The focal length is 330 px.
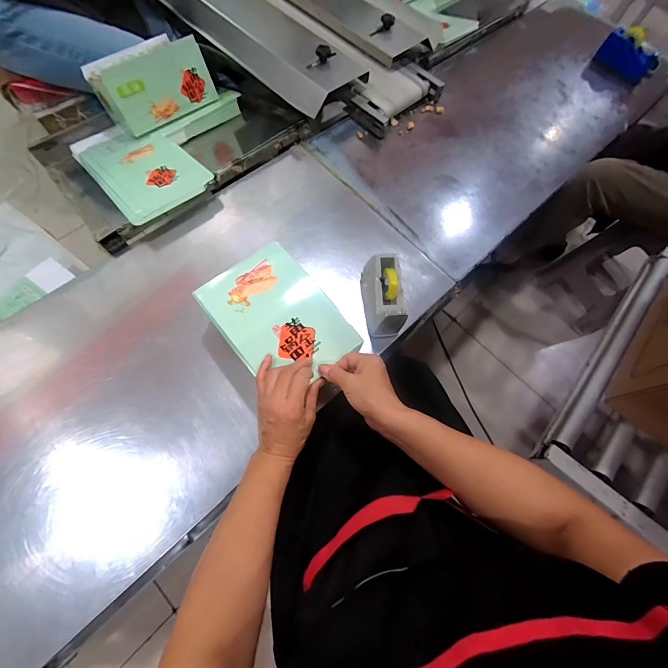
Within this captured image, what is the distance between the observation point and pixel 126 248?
2.310 feet

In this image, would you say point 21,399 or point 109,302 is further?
point 109,302

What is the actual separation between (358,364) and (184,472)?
342mm

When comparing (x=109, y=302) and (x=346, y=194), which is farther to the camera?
(x=346, y=194)

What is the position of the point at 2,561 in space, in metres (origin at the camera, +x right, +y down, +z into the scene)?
(-0.481, 0.330, 0.485)

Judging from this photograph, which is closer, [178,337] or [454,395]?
[178,337]

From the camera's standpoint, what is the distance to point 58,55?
2.989 ft

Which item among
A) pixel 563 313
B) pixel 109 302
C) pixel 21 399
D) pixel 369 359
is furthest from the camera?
pixel 563 313

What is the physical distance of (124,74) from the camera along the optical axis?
0.744 meters

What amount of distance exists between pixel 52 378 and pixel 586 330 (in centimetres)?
172.0

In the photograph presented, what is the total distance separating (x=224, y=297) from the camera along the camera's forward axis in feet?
1.723

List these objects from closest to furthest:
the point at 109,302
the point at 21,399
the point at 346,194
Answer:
1. the point at 21,399
2. the point at 109,302
3. the point at 346,194

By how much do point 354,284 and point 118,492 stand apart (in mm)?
555

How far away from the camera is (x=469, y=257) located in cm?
74.2

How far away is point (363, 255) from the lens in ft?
2.353

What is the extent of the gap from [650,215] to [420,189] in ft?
2.565

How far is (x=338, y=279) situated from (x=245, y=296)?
0.243 metres

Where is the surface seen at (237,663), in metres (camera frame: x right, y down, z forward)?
(-0.085, 0.288, 0.292)

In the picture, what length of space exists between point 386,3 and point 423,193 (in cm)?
78.4

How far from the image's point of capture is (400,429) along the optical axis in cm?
40.9

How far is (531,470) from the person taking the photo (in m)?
0.364

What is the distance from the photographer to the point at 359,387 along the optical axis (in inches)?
17.20

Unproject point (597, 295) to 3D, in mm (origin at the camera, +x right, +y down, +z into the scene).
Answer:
(1016, -149, 1290)
